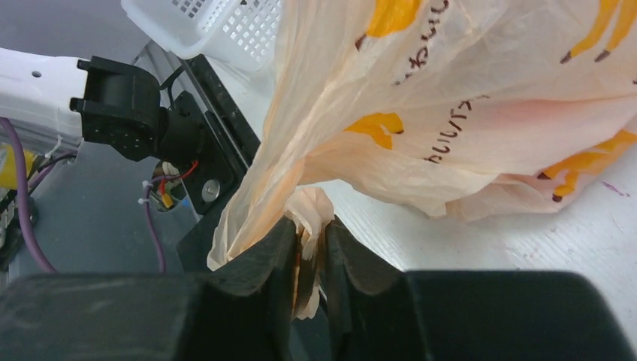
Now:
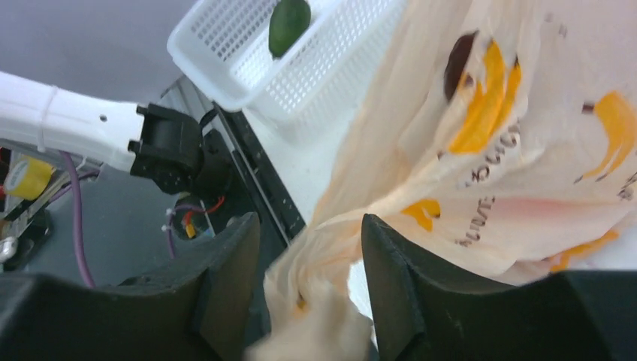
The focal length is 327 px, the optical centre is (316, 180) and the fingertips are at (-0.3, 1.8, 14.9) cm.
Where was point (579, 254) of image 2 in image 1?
[589, 169]
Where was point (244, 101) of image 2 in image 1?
[199, 45]
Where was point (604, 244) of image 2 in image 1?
[620, 151]
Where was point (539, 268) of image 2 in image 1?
[539, 191]
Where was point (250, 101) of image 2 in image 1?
[207, 45]
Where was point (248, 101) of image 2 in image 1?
[203, 44]
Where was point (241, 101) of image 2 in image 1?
[196, 45]
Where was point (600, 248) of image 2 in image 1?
[617, 160]
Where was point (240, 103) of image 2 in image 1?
[194, 47]
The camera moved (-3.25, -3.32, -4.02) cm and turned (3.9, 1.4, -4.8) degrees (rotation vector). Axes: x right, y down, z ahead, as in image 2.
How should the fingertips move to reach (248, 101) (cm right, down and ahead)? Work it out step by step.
Match in image 1: (203, 44)
Lens distortion: small
With the camera's turn undone = (203, 44) rotated by (-3.9, -1.4, 4.8) degrees = (208, 59)
Disparity in y = 59 − 101 = -42 px
Pixels from centre = 59 − 180 = -121 px
Depth = (focal length × move down − pixels from centre × move ahead) ÷ disparity = (327 × (-3.32) − (-121) × (-4.02)) ÷ (-42) = (-1085.64 − 486.42) ÷ (-42) = -1572.06 ÷ (-42) = 37.4 cm
Right of the camera = (x − centre x) × depth ÷ focal length = (248 − 316) × 37.4 ÷ 327 = -7.8 cm
Down from the camera = (y − centre y) × depth ÷ focal length = (101 − 180) × 37.4 ÷ 327 = -9.0 cm
Offset = (right, down, depth) − fingertips = (-7.8, -9.0, 37.4) − (-0.3, 1.8, 14.9) = (-7.5, -10.8, 22.5) cm
If I closed now, would that point be between the fingertips? no
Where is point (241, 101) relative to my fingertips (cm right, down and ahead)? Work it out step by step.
Match in image 1: (196, 45)
Lens distortion: small
With the camera's turn undone = (196, 45) rotated by (-3.9, -1.4, 4.8) degrees = (201, 60)
Disparity in y = 60 − 101 = -41 px
Pixels from centre = 60 − 180 = -120 px
Depth = (focal length × move down − pixels from centre × move ahead) ÷ disparity = (327 × (-3.32) − (-120) × (-4.02)) ÷ (-41) = (-1085.64 − 482.4) ÷ (-41) = -1568.04 ÷ (-41) = 38.2 cm
Right of the camera = (x − centre x) × depth ÷ focal length = (241 − 316) × 38.2 ÷ 327 = -8.8 cm
Down from the camera = (y − centre y) × depth ÷ focal length = (101 − 180) × 38.2 ÷ 327 = -9.2 cm
Offset = (right, down, depth) − fingertips = (-8.8, -9.2, 38.2) − (-0.3, 1.8, 14.9) = (-8.5, -11.0, 23.3) cm
If I closed now, would that point be between the fingertips? no
